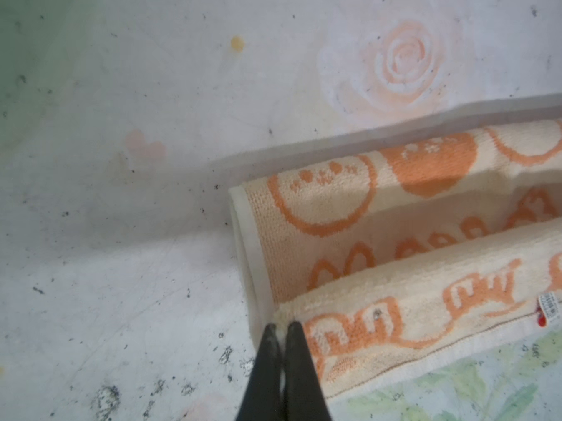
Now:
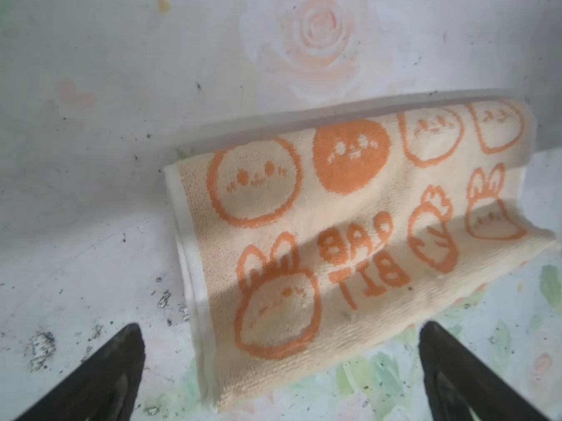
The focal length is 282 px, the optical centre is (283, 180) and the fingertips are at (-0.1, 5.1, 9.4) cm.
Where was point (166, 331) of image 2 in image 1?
[226, 387]
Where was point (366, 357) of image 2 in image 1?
[430, 416]
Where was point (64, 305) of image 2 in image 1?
[128, 360]
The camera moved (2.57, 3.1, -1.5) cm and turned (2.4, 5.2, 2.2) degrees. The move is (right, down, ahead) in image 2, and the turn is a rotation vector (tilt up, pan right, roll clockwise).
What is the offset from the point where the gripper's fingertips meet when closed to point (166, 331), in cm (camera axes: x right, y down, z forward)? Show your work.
In image 1: (226, 387)
Lens distortion: small
With the camera's turn undone = (226, 387) rotated by (-2.4, -5.2, -2.2) degrees = (205, 413)
Disparity in y = 413 − 331 = 82 px
Pixels from centre = 413 − 180 = 233 px
Depth = (focal length × move down − pixels from centre × move ahead) ÷ disparity = (282 × 3.1 − 233 × (-1.5)) ÷ 82 = (874.2 − (-349.5)) ÷ 82 = 1223.7 ÷ 82 = 14.9 cm
Right of the camera ≈ -6.2 cm
Down from the camera ≈ 7.5 cm
Offset = (right, down, depth) − fingertips = (-6.2, 7.5, 14.9) − (-0.1, 5.1, 9.4) = (-6.1, 2.4, 5.5) cm
Between the fingers? no
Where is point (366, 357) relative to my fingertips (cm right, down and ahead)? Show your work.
In image 1: (430, 416)
Lens distortion: small
With the camera's turn undone = (430, 416) rotated by (-2.4, -5.2, -2.2) degrees = (412, 420)
Disparity in y = 420 − 357 = 63 px
Pixels from centre = 420 − 180 = 240 px
Depth = (focal length × move down − pixels from centre × move ahead) ÷ disparity = (282 × 3.1 − 240 × (-1.5)) ÷ 63 = (874.2 − (-360)) ÷ 63 = 1234.2 ÷ 63 = 19.6 cm
Right of the camera ≈ 5.8 cm
Down from the camera ≈ 11.6 cm
Offset = (right, down, depth) − fingertips = (5.8, 11.6, 19.6) − (-0.1, 5.1, 9.4) = (5.9, 6.5, 10.2) cm
Between the fingers? no
